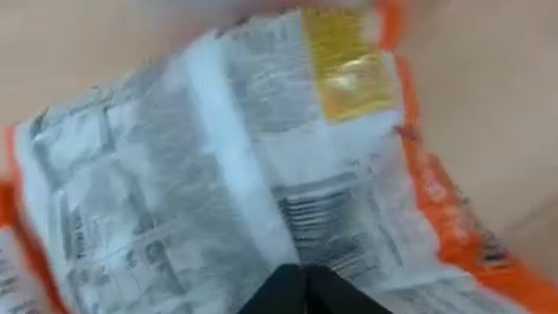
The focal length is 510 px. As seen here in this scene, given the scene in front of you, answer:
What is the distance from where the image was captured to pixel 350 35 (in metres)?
0.124

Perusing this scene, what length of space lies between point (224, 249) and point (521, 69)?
0.365 feet

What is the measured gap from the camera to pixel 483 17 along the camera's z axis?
0.169 m

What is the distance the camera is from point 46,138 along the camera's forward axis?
12.6 centimetres

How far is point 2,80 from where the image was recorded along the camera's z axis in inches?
6.84

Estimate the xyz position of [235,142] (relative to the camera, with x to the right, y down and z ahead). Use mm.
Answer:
(-10, -3, 116)

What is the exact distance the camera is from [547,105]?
0.518ft

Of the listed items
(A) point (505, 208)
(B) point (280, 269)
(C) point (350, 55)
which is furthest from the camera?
(A) point (505, 208)

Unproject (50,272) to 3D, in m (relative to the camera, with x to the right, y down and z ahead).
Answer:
(-0.056, 0.029, 0.120)

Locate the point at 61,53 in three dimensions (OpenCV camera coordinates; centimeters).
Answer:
(-7.6, -3.6, 17.6)

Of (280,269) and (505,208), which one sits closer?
(280,269)

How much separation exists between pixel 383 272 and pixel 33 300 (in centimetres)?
8.4

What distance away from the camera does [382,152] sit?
117 mm

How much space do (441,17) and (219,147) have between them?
9.5 cm

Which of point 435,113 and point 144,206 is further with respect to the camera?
point 435,113

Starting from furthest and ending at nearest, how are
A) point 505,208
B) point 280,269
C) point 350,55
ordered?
point 505,208
point 350,55
point 280,269

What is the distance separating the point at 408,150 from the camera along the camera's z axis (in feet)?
0.392

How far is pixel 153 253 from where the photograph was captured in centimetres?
11.3

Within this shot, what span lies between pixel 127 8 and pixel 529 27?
5.25 inches

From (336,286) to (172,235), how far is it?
41mm

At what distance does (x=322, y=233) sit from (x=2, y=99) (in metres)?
0.126

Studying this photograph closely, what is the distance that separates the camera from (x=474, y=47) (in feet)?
0.543
